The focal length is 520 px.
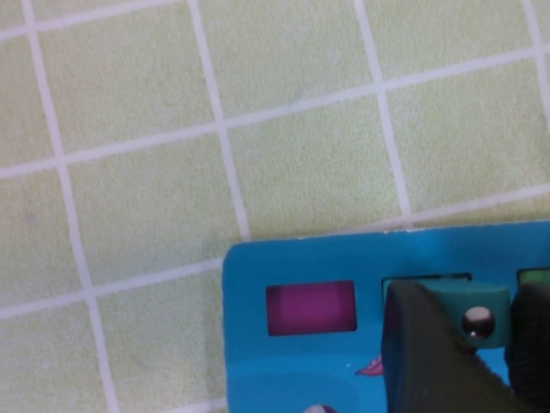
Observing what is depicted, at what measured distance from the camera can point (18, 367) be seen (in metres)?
0.151

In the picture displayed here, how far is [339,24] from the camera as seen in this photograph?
0.158 meters

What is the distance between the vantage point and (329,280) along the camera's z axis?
0.146m

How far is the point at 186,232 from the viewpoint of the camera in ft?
0.504

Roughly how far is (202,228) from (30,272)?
0.051 m

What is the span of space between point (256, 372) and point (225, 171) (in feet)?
0.190

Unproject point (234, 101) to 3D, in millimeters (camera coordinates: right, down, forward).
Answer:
(-13, -33, 156)

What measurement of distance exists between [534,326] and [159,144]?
0.357 feet

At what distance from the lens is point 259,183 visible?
0.506ft

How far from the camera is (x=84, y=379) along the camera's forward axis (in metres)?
0.151

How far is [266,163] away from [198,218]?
2.6 cm

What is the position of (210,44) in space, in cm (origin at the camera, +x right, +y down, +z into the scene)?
(-2.0, -5.0, 15.8)

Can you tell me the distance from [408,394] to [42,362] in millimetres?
120

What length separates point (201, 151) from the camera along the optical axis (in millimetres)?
155

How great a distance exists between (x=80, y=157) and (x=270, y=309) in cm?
7.2

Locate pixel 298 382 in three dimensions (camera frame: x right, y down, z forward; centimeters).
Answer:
(0.6, 4.7, 14.4)

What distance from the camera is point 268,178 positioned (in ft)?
0.506

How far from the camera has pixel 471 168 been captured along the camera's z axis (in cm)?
15.4
